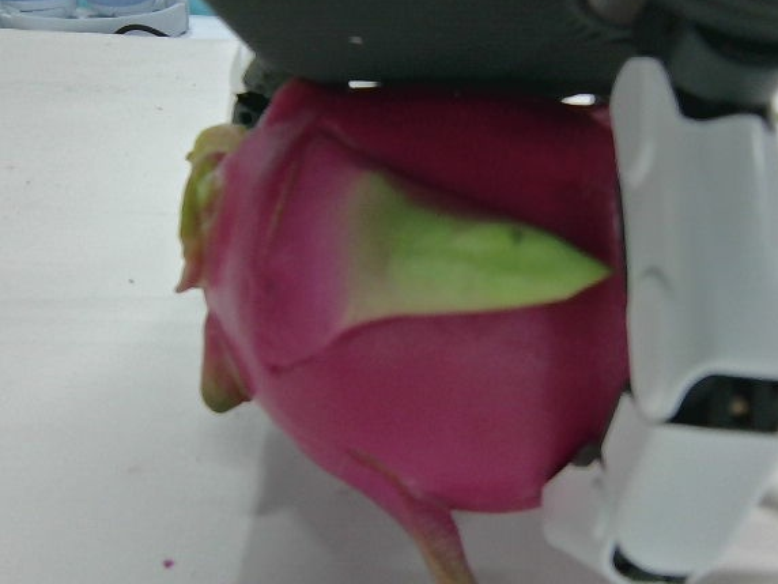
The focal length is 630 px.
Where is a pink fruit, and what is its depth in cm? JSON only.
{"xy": [442, 380], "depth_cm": 9.8}
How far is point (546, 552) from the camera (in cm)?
16.2
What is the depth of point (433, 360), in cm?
9.7
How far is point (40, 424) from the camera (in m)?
0.187
